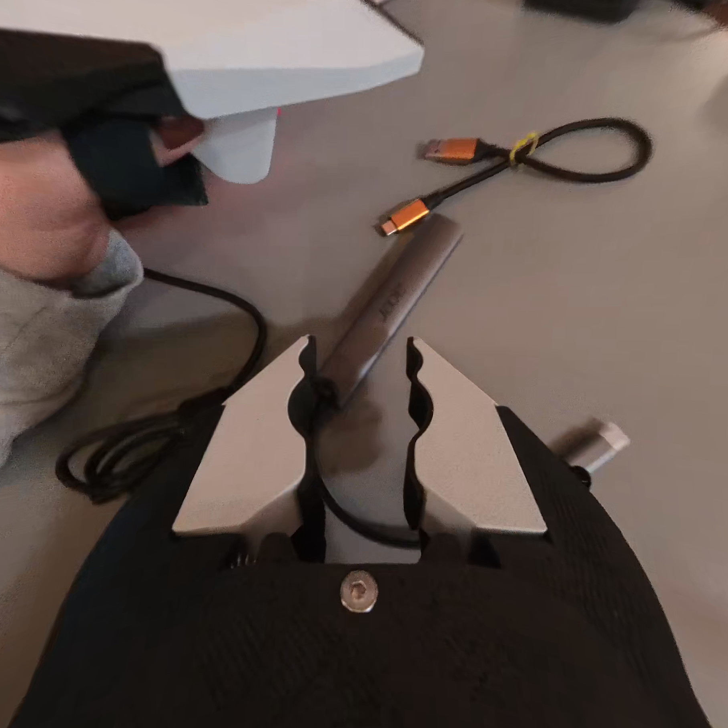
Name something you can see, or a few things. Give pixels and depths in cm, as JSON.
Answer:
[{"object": "grey hub", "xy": [394, 307], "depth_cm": 17.3}, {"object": "silver connector", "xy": [597, 445], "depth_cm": 14.6}]

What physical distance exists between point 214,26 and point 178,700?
0.390 feet

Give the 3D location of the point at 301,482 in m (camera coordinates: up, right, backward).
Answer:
(-0.026, -0.014, -0.071)

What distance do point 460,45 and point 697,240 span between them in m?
0.208

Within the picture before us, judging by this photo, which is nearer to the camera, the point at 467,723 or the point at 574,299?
the point at 467,723

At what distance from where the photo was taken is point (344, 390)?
16.3 cm

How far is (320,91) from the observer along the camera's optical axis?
86mm

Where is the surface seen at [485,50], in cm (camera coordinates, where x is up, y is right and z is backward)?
(22.3, 8.6, -23.3)

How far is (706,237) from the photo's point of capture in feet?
0.566

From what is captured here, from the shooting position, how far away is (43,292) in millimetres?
135

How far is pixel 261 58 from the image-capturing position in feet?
0.246

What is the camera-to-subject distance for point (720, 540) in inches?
5.25

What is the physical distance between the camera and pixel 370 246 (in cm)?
19.5

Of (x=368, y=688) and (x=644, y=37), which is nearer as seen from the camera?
(x=368, y=688)

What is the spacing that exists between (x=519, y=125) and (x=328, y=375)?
20.2 centimetres

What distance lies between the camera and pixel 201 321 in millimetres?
193

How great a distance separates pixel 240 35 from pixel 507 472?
0.376ft
